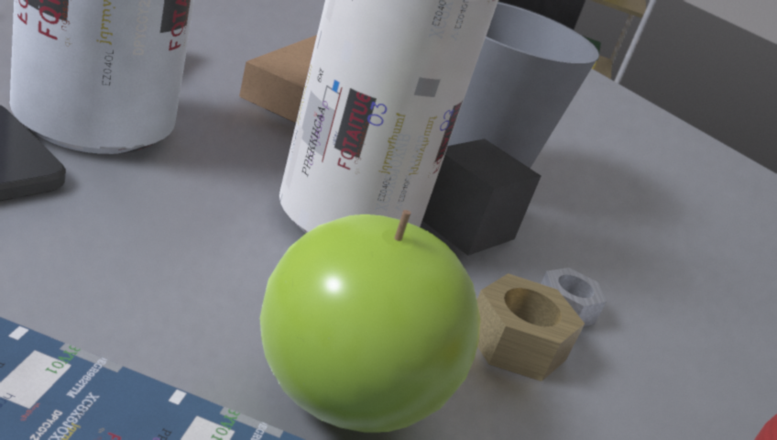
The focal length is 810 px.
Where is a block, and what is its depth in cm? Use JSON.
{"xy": [479, 196], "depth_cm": 38.0}
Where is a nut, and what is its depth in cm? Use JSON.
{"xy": [521, 337], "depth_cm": 31.6}
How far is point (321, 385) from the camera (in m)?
0.242
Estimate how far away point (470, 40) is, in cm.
32.1
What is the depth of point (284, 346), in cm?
24.7
